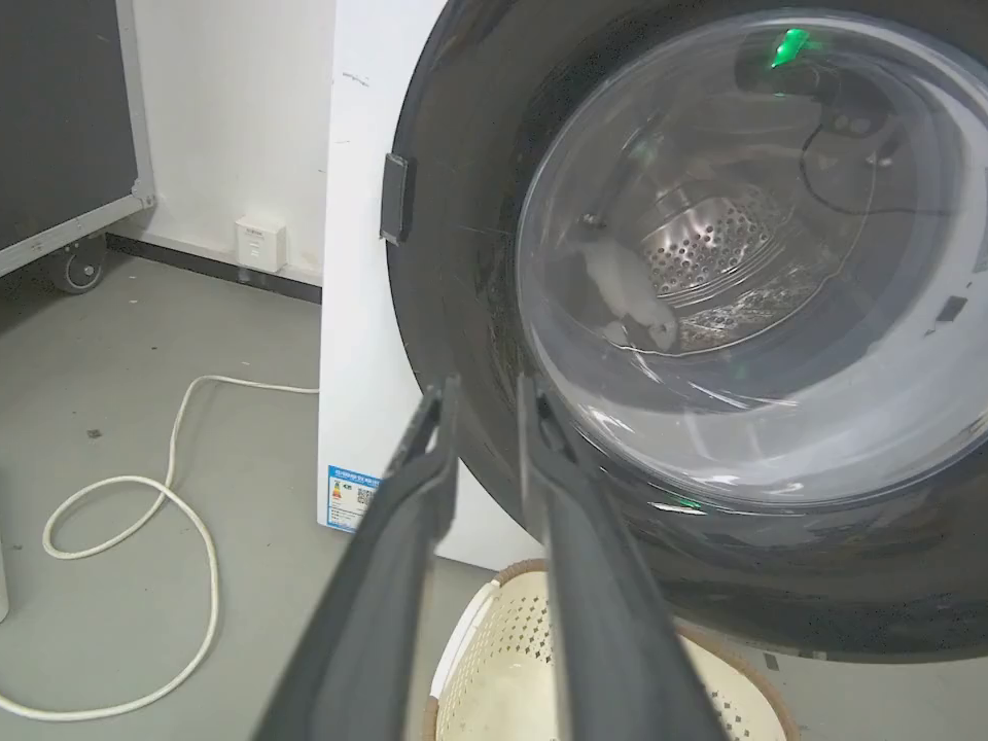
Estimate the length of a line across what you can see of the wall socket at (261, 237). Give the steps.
Actual span ≈ 10.9 cm
Edge pixels: (261, 218), (261, 270)
Span in pixels = 270 - 218 = 52 px
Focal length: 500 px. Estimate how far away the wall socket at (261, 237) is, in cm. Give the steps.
Depth = focal length × actual span / span in pixels = 500 × 10.9 / 52 = 104.8 cm
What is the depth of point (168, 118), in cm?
94.9
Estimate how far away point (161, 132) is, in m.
0.965
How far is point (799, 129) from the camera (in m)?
0.351
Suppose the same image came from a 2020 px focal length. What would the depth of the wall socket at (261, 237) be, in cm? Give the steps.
Depth = focal length × actual span / span in pixels = 2020 × 10.9 / 52 = 423.4 cm
